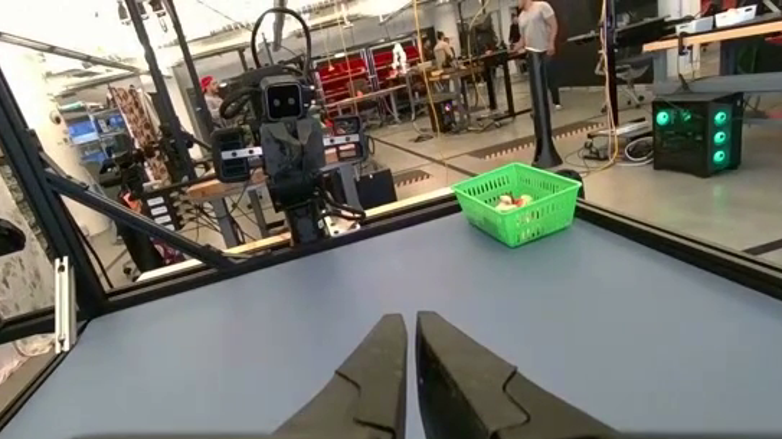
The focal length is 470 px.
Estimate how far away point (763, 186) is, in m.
2.604
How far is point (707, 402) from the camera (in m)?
0.290
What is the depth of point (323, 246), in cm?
74.8
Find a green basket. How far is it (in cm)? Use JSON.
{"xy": [519, 225], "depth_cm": 57.9}
